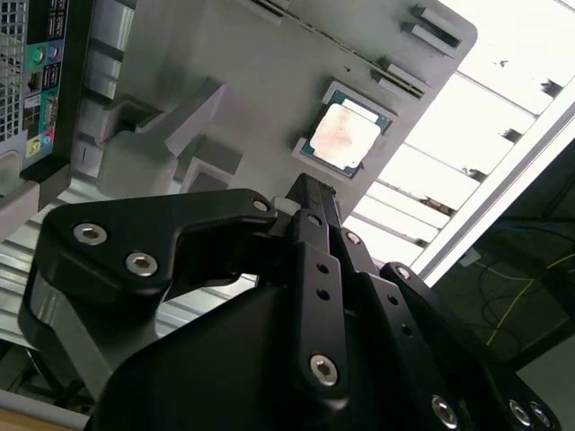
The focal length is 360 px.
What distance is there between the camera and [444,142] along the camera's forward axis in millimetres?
286

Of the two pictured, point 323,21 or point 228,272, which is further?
point 323,21

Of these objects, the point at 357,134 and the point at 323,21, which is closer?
the point at 323,21

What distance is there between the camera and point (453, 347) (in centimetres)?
9.6

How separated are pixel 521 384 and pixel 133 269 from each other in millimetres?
96

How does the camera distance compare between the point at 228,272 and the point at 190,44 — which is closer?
the point at 228,272

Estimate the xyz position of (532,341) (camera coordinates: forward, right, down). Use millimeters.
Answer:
(1567, 1097, 575)

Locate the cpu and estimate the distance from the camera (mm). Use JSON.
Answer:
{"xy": [347, 136], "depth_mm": 267}

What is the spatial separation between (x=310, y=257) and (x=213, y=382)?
4.4 centimetres

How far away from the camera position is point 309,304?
0.078 m

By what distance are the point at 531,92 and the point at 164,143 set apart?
0.266 metres

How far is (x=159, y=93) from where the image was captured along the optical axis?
0.274 m

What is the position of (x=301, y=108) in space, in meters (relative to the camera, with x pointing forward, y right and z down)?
(0.272, 0.012, -0.080)

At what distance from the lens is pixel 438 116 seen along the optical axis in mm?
276

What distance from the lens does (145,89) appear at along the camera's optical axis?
0.273 m

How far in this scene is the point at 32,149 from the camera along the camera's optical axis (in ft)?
0.870

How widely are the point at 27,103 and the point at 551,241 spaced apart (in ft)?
4.954

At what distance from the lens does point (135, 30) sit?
25.2cm

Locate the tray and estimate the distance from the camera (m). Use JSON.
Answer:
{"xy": [243, 82], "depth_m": 0.265}
